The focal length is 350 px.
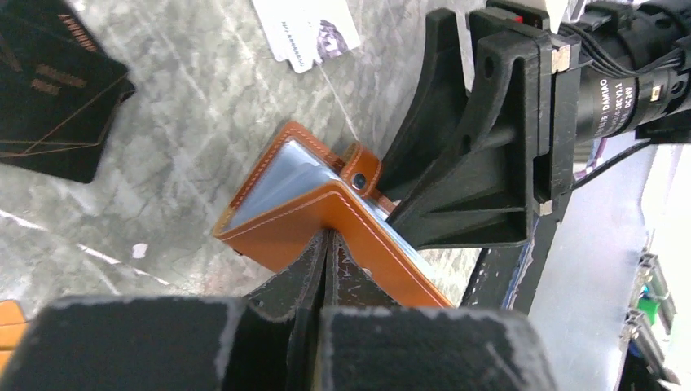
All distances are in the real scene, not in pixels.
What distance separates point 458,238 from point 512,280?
228 mm

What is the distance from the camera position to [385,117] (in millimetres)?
249

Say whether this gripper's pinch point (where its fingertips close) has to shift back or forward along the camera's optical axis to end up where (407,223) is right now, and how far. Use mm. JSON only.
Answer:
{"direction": "forward", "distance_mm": 33}

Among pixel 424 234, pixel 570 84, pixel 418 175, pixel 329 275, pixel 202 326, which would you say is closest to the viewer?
pixel 202 326

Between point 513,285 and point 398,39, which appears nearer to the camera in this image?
point 398,39

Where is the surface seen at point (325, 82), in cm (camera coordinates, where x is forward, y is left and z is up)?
(21.7, 1.2, 7.1)

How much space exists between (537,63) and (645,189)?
0.727m

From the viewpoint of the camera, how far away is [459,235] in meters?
0.188

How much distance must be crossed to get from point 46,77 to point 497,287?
1.232ft

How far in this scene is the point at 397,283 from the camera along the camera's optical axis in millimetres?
163

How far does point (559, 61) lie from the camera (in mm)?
126

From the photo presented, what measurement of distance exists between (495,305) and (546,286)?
11.2 centimetres

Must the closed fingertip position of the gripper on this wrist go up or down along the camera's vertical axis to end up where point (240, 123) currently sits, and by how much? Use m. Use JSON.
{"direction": "up", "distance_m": 0.057}

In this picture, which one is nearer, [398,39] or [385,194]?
[385,194]

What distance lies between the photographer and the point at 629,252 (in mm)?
634

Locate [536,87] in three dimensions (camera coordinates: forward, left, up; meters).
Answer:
(0.129, -0.071, 0.041)

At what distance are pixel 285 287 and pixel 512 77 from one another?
0.372ft

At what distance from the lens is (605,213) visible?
1.759 ft

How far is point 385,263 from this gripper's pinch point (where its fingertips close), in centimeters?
2.7

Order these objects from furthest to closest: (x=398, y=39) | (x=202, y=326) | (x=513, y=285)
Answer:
(x=513, y=285), (x=398, y=39), (x=202, y=326)

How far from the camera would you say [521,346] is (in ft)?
0.103

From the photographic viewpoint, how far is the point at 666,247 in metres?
0.756

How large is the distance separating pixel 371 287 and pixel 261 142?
13.1 cm

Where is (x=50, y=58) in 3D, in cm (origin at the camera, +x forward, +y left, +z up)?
(13.6, 11.5, 5.4)

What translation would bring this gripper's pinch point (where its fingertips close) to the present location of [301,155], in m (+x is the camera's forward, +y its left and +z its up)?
(0.035, 0.016, 0.040)

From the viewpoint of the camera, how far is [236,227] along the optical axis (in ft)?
0.526

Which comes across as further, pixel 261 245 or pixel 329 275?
pixel 261 245
